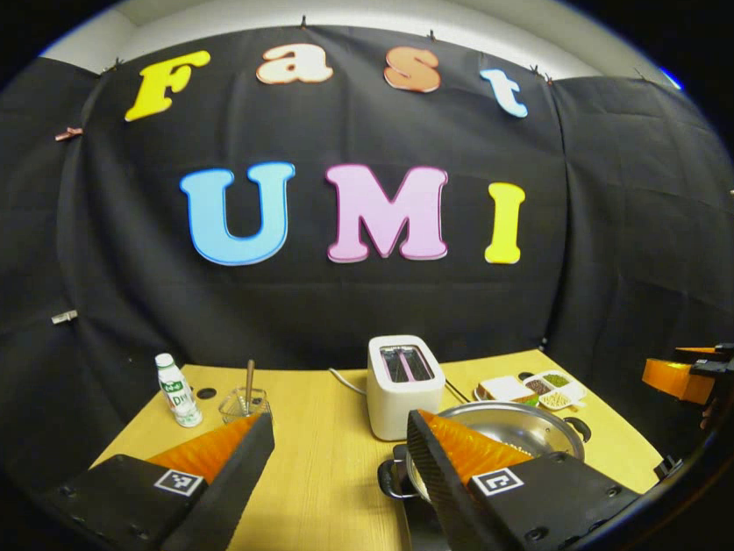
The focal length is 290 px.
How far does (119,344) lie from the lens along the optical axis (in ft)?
2.22

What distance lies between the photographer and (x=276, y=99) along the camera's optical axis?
0.68m

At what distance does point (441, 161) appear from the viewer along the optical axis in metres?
0.81

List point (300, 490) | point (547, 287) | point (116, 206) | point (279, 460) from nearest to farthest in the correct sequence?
point (300, 490)
point (279, 460)
point (116, 206)
point (547, 287)

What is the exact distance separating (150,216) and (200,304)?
1.195 feet

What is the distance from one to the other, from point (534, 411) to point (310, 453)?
1.375ft

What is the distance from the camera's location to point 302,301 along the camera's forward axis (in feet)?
2.69

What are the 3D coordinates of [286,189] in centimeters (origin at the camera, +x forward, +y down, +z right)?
(74.8, -28.0, -22.4)

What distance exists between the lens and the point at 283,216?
2.499ft

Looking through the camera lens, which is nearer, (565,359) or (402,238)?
(402,238)

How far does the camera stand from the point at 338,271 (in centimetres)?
82.1

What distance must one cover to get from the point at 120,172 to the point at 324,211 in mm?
748

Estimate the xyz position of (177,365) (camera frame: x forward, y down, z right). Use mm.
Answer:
(771, 346, -648)

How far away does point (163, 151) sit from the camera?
0.64 meters

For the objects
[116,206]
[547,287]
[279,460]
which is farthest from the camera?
[547,287]

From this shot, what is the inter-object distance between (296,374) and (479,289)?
65.7cm

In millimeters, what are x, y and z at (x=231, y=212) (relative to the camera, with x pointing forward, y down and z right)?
(732, -209, -383)

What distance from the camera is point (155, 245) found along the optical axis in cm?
69.7

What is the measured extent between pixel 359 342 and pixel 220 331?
447 millimetres

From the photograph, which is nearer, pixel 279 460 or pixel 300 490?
pixel 300 490

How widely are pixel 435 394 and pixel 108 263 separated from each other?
3.469ft

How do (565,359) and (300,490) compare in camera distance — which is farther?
(565,359)

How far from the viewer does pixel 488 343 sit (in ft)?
3.18
